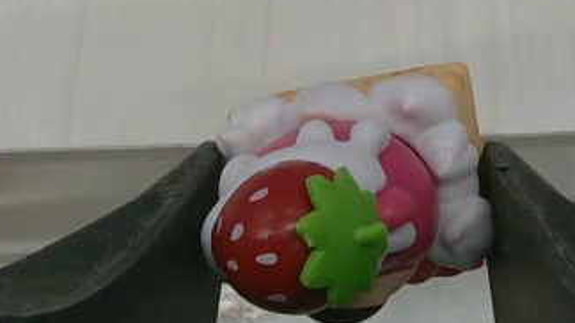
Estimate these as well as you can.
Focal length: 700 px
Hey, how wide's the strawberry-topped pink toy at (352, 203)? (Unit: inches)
about 2 in

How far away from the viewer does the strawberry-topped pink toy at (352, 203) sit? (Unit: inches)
about 4 in

